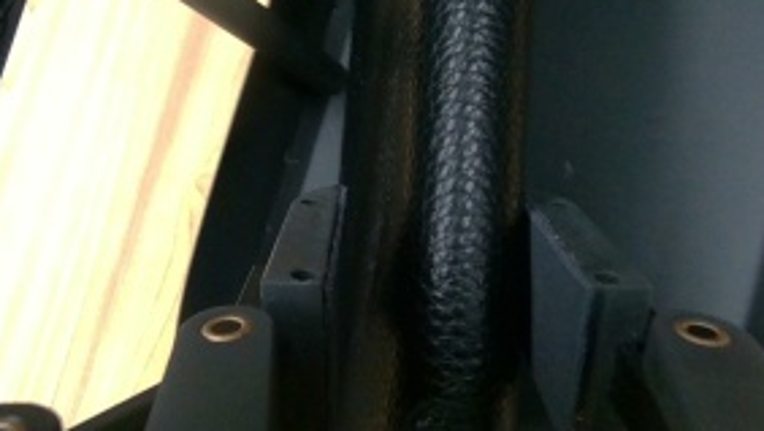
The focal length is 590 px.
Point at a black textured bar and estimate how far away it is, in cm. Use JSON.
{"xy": [432, 272], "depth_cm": 9.3}
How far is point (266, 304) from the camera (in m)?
0.077
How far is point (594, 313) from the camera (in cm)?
7.4
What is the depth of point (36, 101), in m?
0.299
